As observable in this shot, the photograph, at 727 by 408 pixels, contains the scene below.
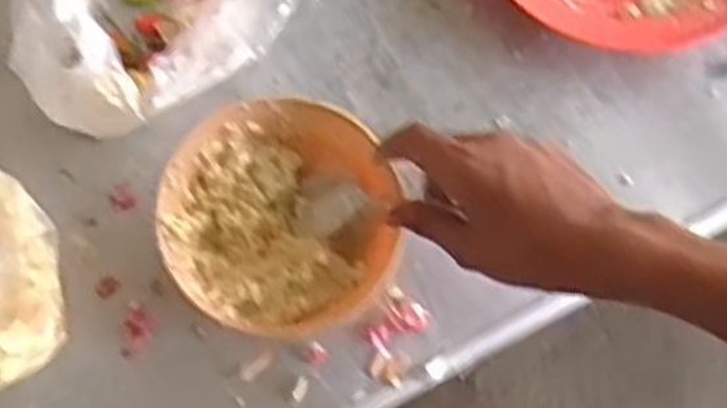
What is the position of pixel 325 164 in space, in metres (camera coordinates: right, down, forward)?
(-0.024, -0.025, 0.616)

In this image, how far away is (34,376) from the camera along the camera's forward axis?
0.579 metres

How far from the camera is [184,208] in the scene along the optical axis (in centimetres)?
59.6

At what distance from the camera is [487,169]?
518 mm

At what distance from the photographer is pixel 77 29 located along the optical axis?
0.461m

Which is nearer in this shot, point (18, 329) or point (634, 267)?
point (634, 267)

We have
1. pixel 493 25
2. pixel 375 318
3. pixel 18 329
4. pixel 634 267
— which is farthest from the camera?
pixel 493 25

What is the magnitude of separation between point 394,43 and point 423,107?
0.047 metres

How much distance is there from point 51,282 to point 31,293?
0.045ft

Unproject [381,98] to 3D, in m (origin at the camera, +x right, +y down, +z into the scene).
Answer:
(0.012, -0.070, 0.657)

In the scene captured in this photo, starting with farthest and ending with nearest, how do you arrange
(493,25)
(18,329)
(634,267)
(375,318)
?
1. (493,25)
2. (375,318)
3. (18,329)
4. (634,267)

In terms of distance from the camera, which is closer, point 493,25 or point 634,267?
point 634,267

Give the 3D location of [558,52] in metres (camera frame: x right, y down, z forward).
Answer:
(0.132, -0.102, 0.675)

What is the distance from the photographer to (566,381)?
1347 mm

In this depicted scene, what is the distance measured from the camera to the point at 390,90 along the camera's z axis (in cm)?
65.9

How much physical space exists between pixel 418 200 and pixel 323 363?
4.71 inches

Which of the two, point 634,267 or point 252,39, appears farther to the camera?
point 252,39

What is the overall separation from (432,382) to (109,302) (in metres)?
0.209

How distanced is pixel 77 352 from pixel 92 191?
0.102 meters

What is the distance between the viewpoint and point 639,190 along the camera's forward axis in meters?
0.653

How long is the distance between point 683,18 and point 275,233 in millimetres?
308

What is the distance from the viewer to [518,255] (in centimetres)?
51.8

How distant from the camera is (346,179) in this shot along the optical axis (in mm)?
609
